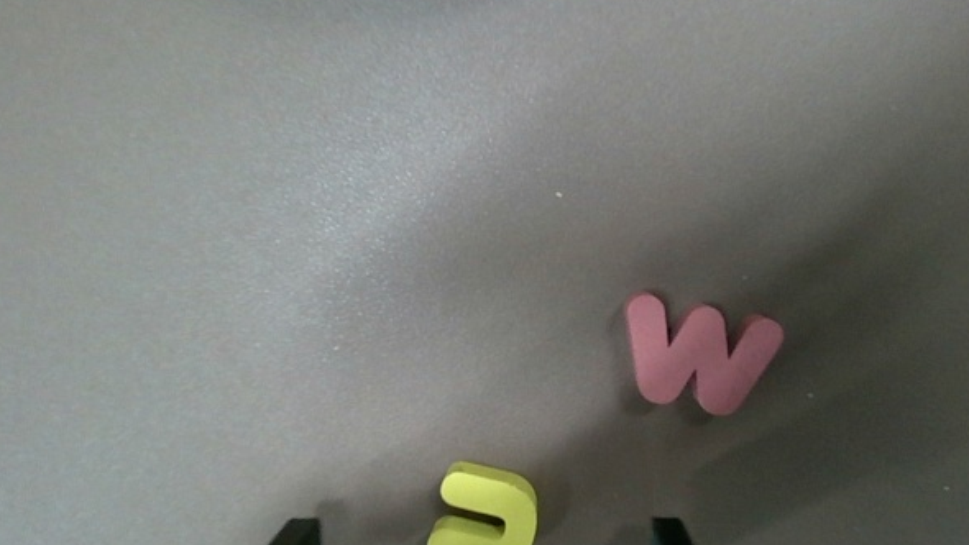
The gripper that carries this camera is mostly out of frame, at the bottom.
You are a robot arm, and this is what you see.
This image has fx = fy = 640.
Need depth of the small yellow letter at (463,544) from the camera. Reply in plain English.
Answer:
It's 15.1 cm away.
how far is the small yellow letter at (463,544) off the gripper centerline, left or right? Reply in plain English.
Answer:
Estimate: 0.4 cm to the left.
